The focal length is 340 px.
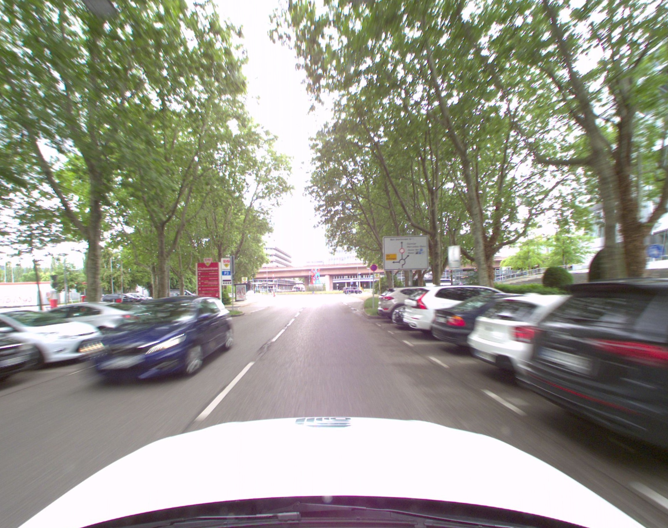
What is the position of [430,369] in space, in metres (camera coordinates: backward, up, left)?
(-6.40, -1.96, -1.77)

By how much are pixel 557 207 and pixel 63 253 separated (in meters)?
39.6

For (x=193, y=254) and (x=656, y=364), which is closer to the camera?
(x=656, y=364)

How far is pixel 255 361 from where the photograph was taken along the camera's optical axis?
718 cm

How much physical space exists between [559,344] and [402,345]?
225 inches

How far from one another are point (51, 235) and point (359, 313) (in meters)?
24.1

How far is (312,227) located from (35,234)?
20.0m

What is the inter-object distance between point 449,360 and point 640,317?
14.6ft

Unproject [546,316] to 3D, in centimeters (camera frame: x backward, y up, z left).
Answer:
(-394, -59, -236)

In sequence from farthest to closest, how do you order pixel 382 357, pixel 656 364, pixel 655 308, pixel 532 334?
pixel 382 357, pixel 532 334, pixel 655 308, pixel 656 364

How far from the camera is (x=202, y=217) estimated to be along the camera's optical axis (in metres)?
33.9

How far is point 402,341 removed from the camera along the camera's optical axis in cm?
981

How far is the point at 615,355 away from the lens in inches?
117

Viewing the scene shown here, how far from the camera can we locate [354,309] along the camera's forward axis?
84.9 ft

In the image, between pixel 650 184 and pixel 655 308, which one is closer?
pixel 655 308

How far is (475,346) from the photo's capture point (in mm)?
5989

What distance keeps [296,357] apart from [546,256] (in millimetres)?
78640

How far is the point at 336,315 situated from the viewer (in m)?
19.5

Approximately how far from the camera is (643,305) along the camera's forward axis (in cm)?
306

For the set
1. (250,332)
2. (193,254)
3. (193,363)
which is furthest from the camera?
(193,254)

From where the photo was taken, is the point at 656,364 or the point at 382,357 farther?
the point at 382,357

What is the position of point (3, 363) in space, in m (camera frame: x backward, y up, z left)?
(-5.55, -1.69, 5.74)

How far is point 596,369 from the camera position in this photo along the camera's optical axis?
121 inches
